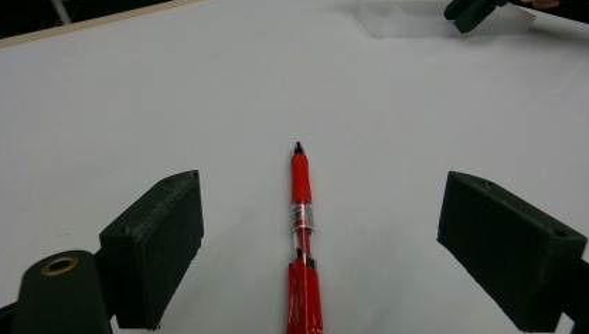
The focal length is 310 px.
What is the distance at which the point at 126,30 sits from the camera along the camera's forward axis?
0.36 meters

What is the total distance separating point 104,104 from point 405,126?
0.830 ft

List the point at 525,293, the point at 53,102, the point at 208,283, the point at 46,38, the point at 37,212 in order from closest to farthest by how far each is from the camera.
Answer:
the point at 525,293 → the point at 208,283 → the point at 37,212 → the point at 53,102 → the point at 46,38

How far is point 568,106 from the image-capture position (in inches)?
10.91

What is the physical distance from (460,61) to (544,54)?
0.11 meters

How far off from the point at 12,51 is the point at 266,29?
0.889 feet

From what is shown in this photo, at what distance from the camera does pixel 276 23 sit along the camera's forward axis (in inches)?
15.29

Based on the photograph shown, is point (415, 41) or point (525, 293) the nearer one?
point (525, 293)

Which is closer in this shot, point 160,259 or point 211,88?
point 160,259

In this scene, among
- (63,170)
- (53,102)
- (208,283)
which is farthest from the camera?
(53,102)

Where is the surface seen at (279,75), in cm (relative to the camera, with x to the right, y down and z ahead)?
(-1.4, -8.9, 29.9)

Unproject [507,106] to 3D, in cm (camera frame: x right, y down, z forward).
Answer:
(19.2, -5.4, 27.4)

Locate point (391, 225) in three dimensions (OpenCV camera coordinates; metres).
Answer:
(0.058, 0.035, 0.183)

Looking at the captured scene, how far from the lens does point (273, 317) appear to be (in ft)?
0.47

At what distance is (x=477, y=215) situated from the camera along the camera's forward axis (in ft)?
0.27

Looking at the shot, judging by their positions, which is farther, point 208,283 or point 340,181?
point 340,181

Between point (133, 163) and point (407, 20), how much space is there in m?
0.33

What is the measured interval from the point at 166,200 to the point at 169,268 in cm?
1.7

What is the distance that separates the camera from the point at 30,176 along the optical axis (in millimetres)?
201

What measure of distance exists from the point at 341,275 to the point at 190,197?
0.10m

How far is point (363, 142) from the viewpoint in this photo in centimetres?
23.5

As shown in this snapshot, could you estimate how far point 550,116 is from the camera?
0.27 m

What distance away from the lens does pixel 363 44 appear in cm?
35.4
